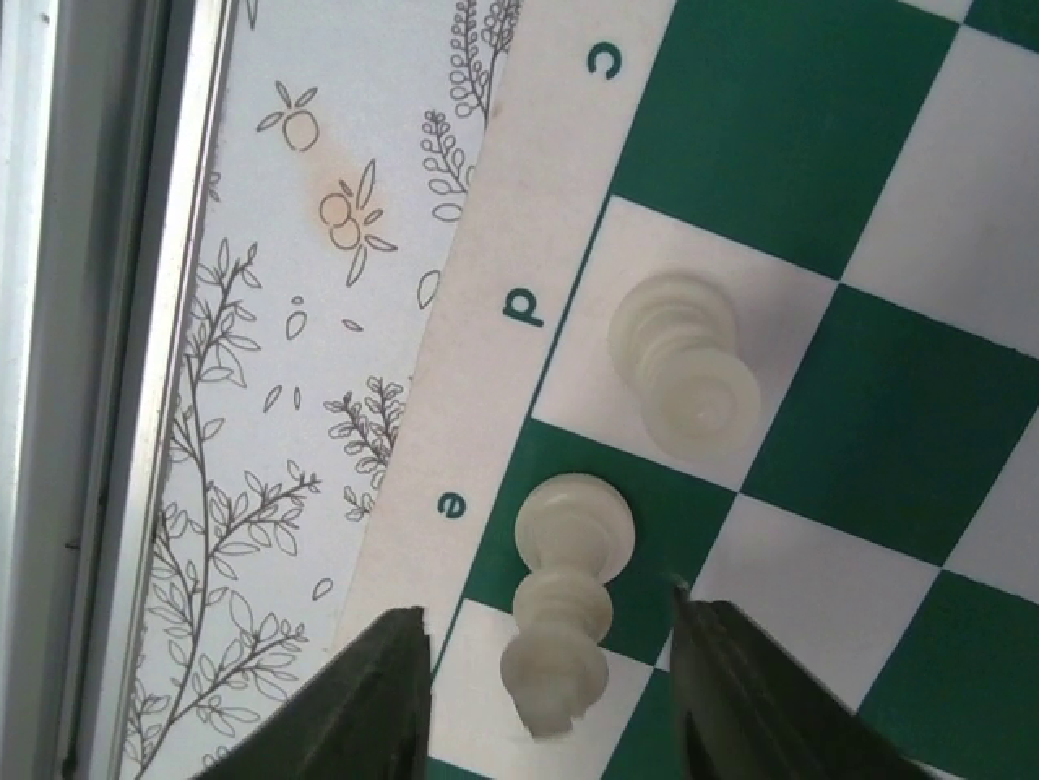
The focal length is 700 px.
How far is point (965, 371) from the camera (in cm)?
10.7
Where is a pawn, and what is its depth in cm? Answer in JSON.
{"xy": [573, 527], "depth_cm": 10.7}
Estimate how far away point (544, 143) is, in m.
0.103
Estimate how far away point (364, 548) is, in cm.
12.5
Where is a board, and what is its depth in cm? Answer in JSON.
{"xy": [932, 171], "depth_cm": 9.9}
